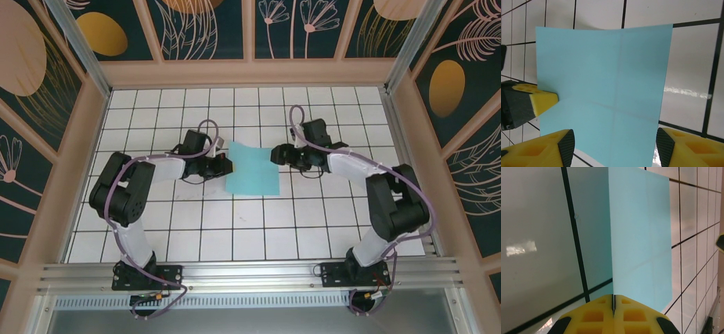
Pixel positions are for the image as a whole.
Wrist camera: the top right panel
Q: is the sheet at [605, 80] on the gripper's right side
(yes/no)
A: no
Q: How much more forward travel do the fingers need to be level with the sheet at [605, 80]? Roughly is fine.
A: around 4 inches
